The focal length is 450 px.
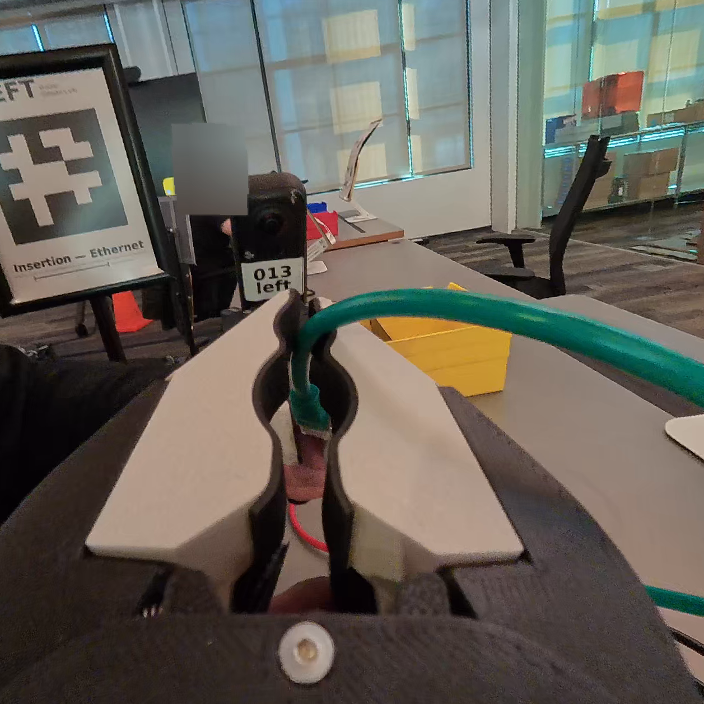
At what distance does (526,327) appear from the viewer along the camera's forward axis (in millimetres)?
83

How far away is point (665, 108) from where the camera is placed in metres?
5.07

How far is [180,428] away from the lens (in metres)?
0.08

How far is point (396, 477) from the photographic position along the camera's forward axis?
76 millimetres

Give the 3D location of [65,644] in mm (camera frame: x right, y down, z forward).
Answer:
(-34, 35, 50)

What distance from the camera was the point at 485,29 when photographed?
4.91 metres

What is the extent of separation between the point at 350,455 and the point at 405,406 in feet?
0.06

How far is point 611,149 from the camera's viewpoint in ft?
16.43

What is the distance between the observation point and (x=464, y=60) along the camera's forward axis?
5034 mm

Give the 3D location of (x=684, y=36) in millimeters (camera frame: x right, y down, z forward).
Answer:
(3280, -3180, 4889)

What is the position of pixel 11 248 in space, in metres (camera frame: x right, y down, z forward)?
(-0.468, -0.140, 0.563)

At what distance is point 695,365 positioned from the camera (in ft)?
0.25

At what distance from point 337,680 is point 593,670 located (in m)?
0.03

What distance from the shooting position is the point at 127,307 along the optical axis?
330.1 centimetres
